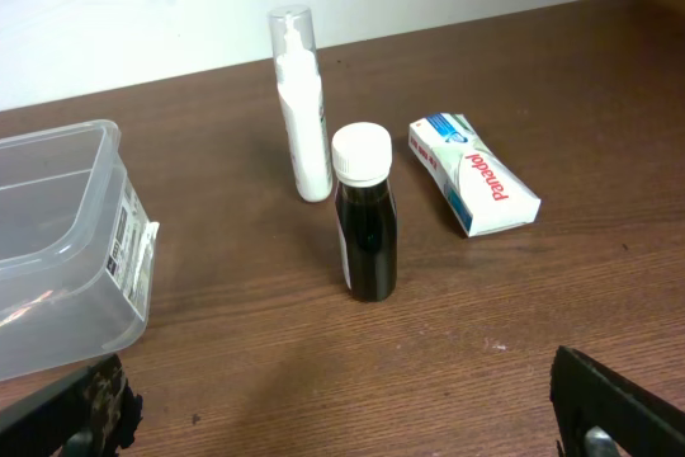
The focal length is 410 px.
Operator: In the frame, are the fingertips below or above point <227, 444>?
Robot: above
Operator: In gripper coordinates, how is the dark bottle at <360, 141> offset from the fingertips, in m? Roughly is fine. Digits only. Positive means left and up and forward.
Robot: [-0.02, 0.02, 0.13]
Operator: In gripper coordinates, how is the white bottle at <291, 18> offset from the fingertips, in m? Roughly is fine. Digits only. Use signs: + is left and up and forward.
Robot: [0.02, 0.08, 0.23]
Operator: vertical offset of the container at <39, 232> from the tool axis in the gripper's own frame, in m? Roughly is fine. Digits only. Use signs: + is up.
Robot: -0.07
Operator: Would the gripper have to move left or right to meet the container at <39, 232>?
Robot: left
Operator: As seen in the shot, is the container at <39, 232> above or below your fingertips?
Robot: above
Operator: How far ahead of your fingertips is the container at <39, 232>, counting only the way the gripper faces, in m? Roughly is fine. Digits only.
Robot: 0.22
